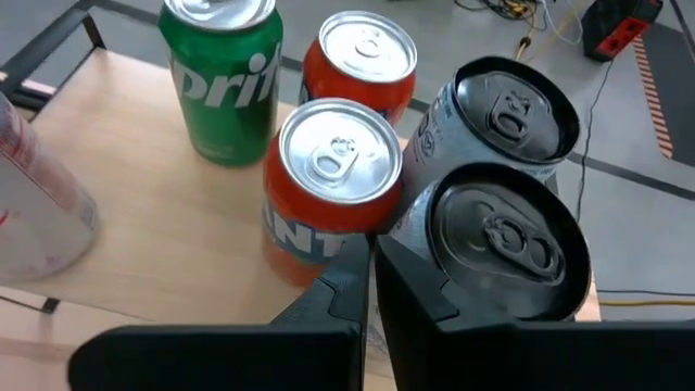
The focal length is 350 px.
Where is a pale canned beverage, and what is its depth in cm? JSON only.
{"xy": [501, 118], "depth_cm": 13.3}
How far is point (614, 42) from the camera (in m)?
2.112
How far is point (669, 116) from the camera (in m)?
2.107
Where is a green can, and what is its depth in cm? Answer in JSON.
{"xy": [223, 33], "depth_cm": 17.6}
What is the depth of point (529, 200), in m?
0.118
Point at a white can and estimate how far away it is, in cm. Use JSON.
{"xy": [49, 217], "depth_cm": 17.8}
